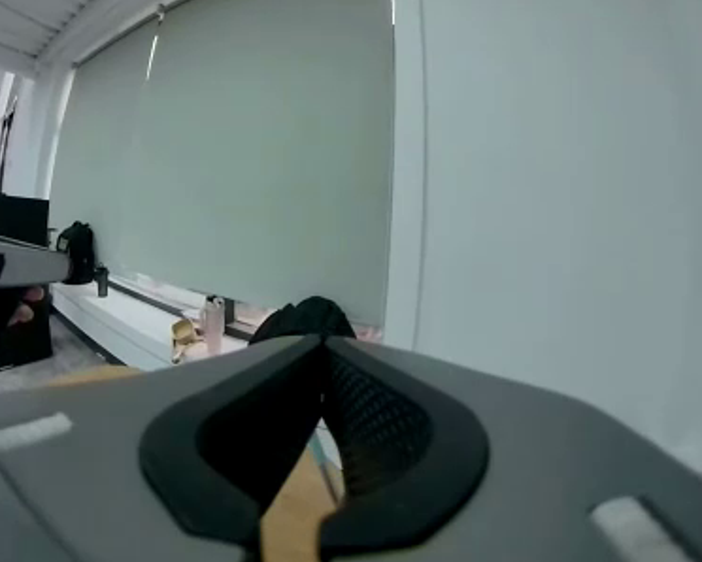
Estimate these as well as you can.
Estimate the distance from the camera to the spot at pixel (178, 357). About 115.7 cm from the camera.
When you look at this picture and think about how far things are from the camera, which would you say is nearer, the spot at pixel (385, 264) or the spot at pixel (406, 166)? Going with the spot at pixel (406, 166).
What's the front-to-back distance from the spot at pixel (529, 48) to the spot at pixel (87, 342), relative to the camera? Something like 101.5 cm.
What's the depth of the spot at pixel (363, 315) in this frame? Its depth is about 115.8 cm.
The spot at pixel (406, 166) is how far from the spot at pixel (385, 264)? Somewhere around 40.7 cm.
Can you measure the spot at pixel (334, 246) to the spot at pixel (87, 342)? approx 197.5 cm
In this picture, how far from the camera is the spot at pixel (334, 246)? It's about 113.6 cm away.
